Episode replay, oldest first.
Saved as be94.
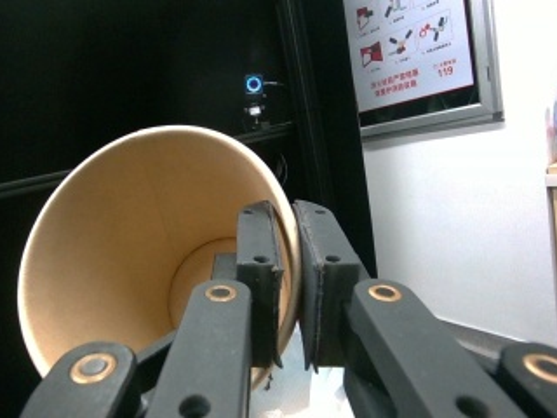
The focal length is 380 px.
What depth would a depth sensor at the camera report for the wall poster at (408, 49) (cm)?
143.9
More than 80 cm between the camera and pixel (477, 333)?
yes
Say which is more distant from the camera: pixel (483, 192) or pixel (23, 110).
pixel (483, 192)
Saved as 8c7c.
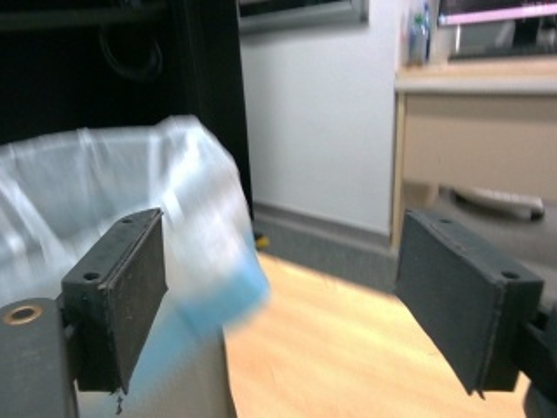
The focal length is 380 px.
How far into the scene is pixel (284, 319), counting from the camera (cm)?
48.7
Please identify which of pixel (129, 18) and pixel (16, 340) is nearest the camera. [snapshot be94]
pixel (16, 340)
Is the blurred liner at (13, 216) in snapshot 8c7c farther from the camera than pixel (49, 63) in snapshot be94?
no
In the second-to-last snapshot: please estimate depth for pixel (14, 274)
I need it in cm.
102.0
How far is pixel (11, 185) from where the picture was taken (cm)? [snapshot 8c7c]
28.1
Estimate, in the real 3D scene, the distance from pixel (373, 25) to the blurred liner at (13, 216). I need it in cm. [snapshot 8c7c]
134.7
